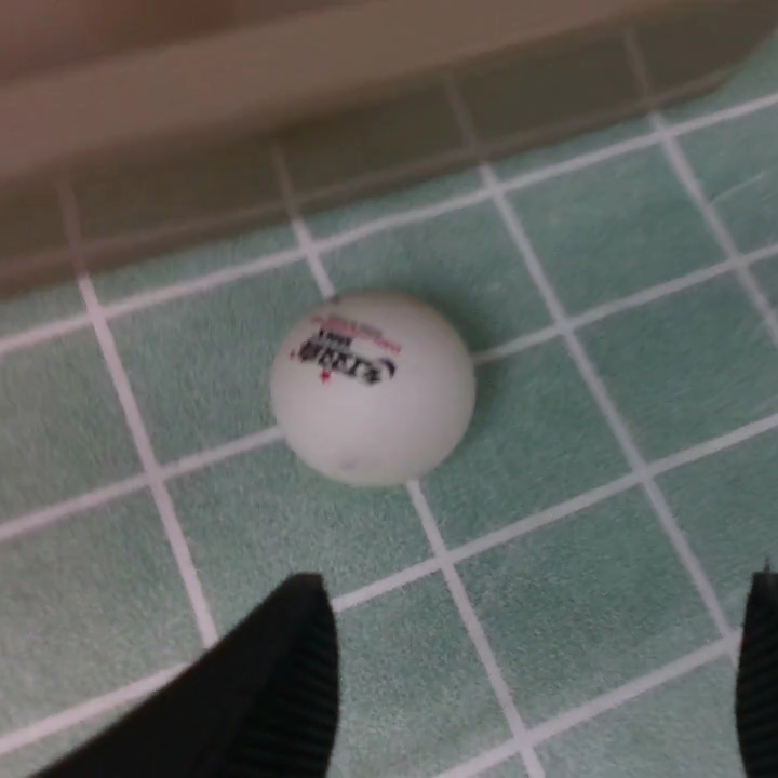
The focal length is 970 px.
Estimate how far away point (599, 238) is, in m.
0.24
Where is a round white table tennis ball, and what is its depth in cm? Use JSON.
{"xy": [372, 379], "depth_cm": 17.8}
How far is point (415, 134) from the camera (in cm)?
21.5
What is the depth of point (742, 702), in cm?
11.2
